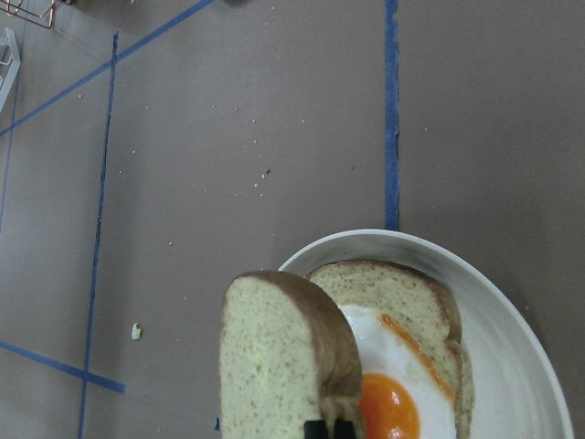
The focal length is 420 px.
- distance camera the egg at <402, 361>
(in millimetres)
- Looks like 215 millimetres.
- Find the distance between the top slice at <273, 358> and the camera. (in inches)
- Roughly 6.6 inches from the viewpoint.
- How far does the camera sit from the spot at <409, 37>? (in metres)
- The camera is 0.273 metres from the spot at <409, 37>.
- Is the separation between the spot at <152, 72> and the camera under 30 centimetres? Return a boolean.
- False
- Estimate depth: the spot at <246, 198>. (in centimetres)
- Maybe 35.6 centimetres.
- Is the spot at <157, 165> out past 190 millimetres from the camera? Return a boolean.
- True
